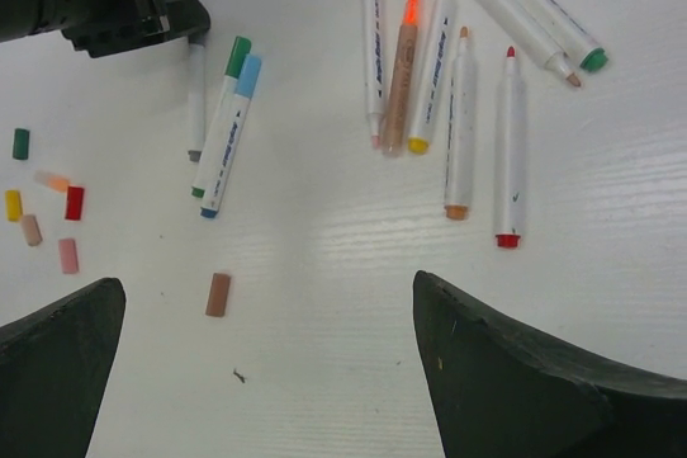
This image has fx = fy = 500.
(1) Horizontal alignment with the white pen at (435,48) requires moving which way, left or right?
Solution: It's right for the white pen at (435,48).
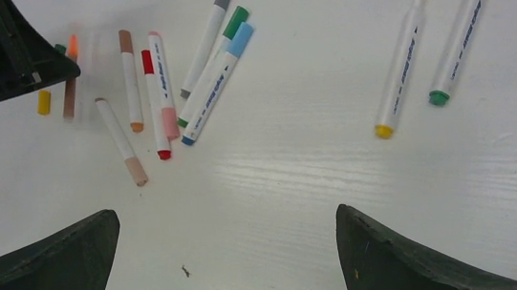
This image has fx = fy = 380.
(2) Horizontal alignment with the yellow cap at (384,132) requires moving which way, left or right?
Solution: It's right for the yellow cap at (384,132).
